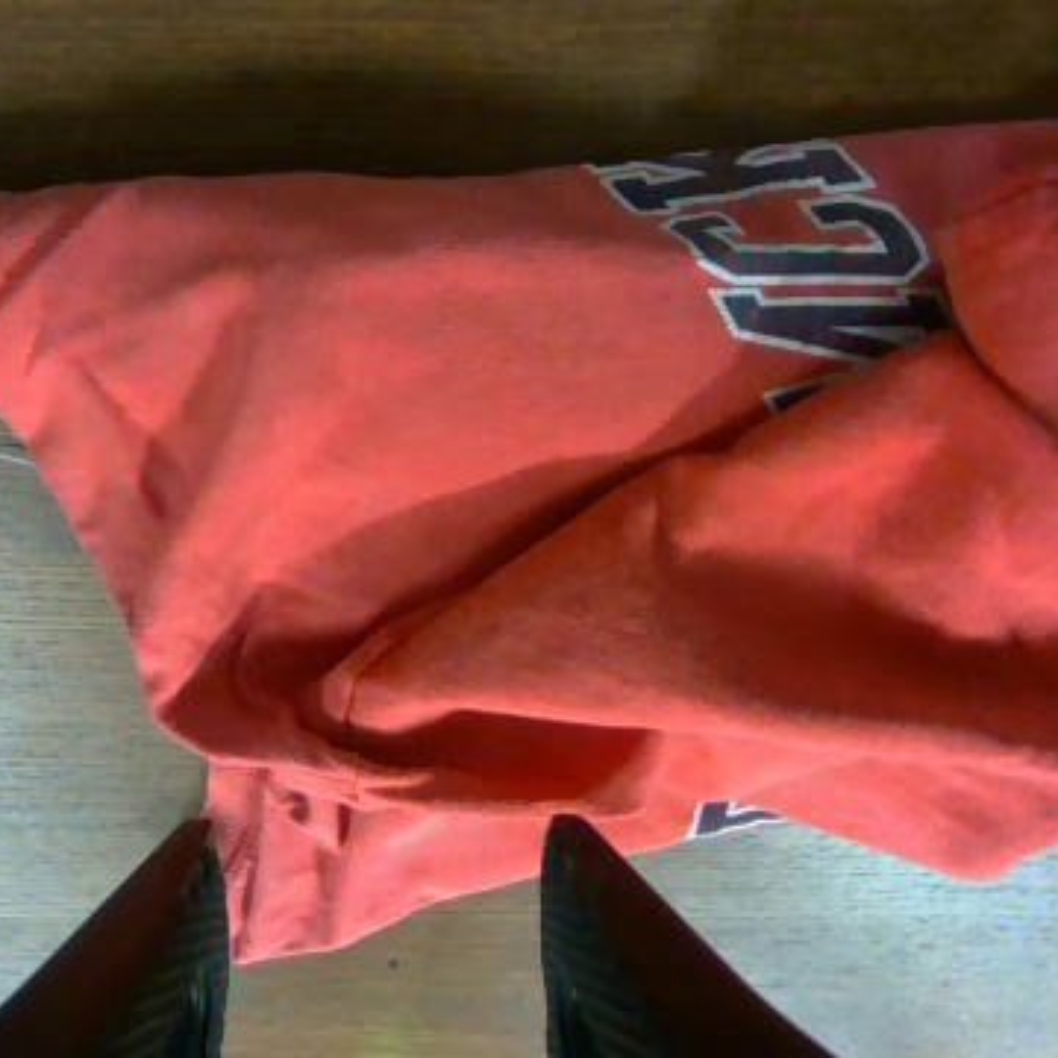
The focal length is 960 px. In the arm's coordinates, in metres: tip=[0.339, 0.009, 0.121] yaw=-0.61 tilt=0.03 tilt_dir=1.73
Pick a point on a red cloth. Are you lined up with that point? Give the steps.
Red cloth: pixel (521, 583)
Going straight down, the gripper lands at: (396, 492)
Offset right in the picture: about 0.023 m
Offset up in the picture: about -0.014 m
Picture right, in the arm's axes = (cos(yaw), sin(yaw)) = (cos(-0.61), sin(-0.61)) = (0.820, -0.573)
Picture up, in the arm's axes = (-sin(yaw), cos(yaw)) = (0.573, 0.820)
Move = offset right * picture right + offset up * picture up = 0.023 * (0.820, -0.573) + (-0.014) * (0.573, 0.820) = (0.011, -0.025) m
Goal = tip + move = (0.339, 0.009) + (0.011, -0.025) = (0.350, -0.016) m
Distance to move = sqrt(0.011^2 + (-0.025)^2) = 0.027 m
Lined up (within 0.02 m)? 0.027 >= 0.02, so no
